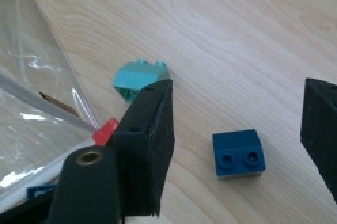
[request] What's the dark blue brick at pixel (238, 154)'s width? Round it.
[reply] 3 cm.
